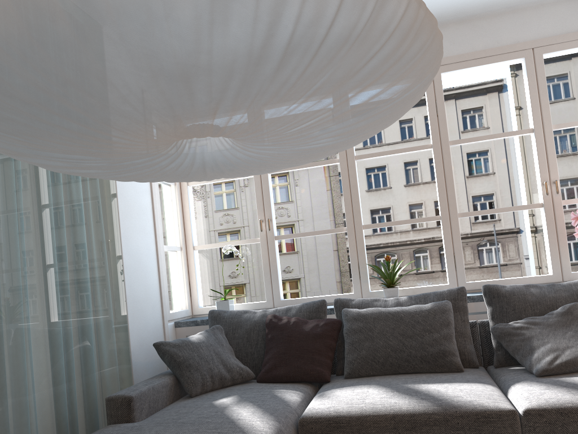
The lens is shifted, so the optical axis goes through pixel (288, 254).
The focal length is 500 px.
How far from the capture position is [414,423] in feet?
7.10

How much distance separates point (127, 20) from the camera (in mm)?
906

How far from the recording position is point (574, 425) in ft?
6.61

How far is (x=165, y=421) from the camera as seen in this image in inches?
91.7

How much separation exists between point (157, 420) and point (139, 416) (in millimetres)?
161

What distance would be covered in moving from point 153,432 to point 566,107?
54.2m

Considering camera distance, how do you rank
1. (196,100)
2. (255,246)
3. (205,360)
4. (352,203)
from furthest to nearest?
(255,246)
(352,203)
(205,360)
(196,100)

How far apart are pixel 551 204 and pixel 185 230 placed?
9.00 feet

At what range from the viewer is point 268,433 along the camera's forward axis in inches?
80.8

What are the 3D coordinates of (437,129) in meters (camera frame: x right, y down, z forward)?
(1.09, -0.91, 3.64)

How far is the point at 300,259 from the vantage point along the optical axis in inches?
2417

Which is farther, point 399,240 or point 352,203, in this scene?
point 399,240

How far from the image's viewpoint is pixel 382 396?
2388mm

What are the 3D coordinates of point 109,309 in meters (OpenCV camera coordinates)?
(-1.06, 0.33, 2.96)

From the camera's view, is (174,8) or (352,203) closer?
(174,8)

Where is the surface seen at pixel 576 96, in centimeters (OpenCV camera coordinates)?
(2679, -1467, 4649)

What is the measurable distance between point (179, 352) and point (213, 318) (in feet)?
1.59

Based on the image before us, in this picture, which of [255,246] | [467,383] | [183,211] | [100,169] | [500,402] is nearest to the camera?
[100,169]

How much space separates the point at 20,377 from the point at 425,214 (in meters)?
57.0

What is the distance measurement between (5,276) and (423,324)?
2.15 meters

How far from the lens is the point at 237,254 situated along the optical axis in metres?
3.83

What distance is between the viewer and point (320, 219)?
6060 cm

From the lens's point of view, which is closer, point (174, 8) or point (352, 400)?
point (174, 8)
